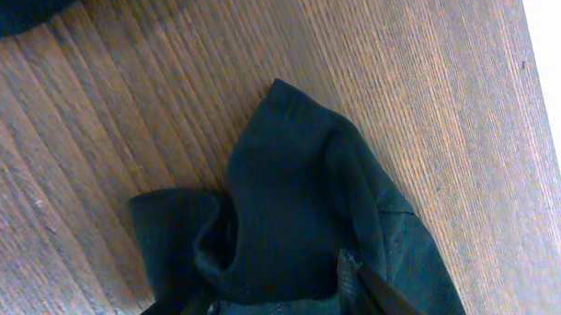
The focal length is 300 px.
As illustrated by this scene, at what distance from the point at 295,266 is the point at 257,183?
34 millimetres

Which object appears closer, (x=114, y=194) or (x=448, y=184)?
(x=114, y=194)

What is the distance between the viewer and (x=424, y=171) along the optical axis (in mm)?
141

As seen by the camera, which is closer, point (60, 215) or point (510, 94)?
point (60, 215)

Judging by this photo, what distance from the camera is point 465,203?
15.5cm

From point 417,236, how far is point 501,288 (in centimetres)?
8.6

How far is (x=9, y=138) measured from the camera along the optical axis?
0.251ft

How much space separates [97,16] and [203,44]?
30 mm

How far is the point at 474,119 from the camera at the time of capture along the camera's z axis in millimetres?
156

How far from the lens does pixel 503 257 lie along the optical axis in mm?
172

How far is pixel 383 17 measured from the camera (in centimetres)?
12.8

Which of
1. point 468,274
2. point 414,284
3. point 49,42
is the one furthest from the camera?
point 468,274

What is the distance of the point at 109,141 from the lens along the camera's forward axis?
3.39 inches

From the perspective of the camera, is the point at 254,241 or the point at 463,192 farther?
the point at 463,192

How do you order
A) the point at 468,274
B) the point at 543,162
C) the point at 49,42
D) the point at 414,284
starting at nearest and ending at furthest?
1. the point at 49,42
2. the point at 414,284
3. the point at 468,274
4. the point at 543,162

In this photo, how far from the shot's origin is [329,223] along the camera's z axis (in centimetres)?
11.4

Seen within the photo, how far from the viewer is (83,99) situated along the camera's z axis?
83 mm

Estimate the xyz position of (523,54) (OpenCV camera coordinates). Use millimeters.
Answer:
(145, -61, 174)

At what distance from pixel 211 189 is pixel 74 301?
0.05 metres

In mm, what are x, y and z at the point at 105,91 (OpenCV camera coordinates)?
(-50, -19, 85)

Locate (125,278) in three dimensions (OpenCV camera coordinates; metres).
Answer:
(-0.046, 0.036, 0.089)

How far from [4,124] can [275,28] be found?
8.4 centimetres

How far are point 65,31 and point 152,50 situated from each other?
22 mm
